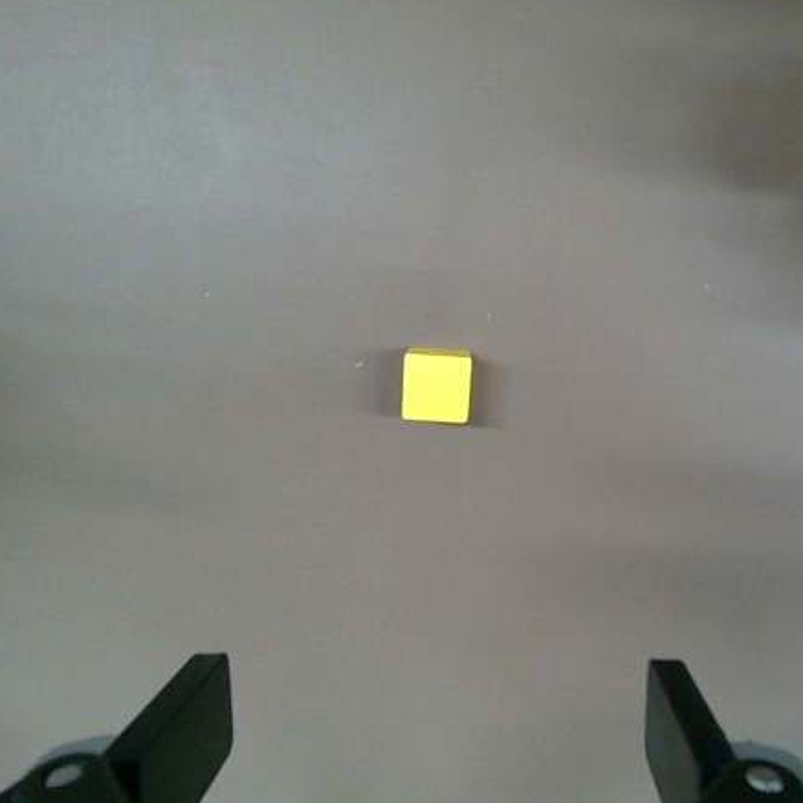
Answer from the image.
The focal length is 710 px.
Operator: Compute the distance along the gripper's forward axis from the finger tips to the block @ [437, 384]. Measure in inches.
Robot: ~14.6 inches
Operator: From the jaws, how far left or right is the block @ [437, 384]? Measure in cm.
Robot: left by 2.7 centimetres
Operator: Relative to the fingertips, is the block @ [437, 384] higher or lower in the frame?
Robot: higher
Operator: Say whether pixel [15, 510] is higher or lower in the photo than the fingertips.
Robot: higher
